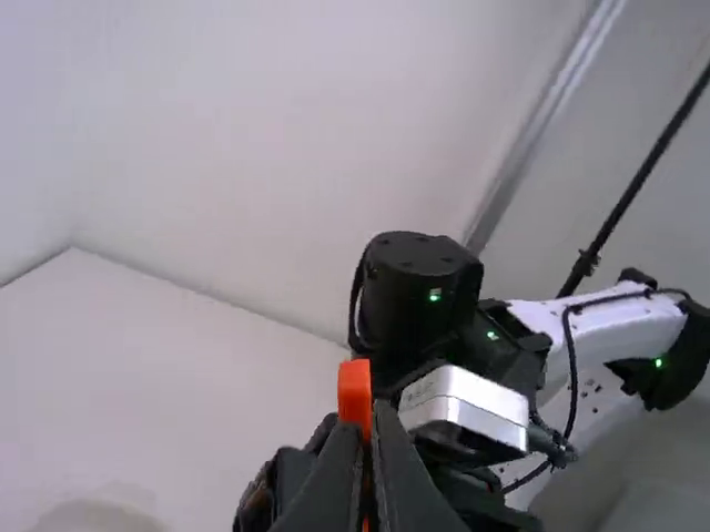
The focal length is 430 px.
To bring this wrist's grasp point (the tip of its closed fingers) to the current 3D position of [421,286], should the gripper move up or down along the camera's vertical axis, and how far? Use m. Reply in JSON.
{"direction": "up", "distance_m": 0.025}

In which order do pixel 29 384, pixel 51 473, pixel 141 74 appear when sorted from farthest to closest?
pixel 141 74 → pixel 29 384 → pixel 51 473

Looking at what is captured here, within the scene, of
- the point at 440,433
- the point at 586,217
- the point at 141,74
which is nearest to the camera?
the point at 440,433

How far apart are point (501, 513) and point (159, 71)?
34.79 inches

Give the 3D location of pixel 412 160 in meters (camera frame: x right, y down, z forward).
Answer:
(0.097, -0.226, 0.887)

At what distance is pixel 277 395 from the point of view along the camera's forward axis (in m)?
0.771

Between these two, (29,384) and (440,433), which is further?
(29,384)

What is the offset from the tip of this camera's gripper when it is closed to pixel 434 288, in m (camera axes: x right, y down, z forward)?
(0.039, -0.024, 0.149)

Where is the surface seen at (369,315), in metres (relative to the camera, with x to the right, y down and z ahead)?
(0.003, 0.027, 0.260)

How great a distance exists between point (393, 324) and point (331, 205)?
685mm

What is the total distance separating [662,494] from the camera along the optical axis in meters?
1.202

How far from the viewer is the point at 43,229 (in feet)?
2.629

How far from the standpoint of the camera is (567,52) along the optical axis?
0.806 m

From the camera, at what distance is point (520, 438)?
0.539 feet

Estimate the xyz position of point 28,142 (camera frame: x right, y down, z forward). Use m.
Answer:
(-0.524, -0.199, 0.667)

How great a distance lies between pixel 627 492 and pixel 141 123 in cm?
153.8

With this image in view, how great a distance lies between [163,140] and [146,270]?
28.7cm

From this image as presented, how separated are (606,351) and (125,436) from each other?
1.898 feet

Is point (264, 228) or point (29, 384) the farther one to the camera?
point (264, 228)

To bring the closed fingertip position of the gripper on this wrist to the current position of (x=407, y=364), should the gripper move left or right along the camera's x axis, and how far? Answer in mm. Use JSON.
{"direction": "right", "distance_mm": 26}

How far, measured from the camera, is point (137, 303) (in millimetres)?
828

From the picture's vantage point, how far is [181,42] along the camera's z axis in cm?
78.0

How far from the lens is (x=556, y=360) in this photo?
34.0 cm

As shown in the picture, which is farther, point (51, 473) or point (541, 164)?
point (541, 164)

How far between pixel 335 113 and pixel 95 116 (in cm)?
45.5

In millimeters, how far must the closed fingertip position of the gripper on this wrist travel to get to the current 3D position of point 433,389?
83

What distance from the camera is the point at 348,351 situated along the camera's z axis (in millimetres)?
1017
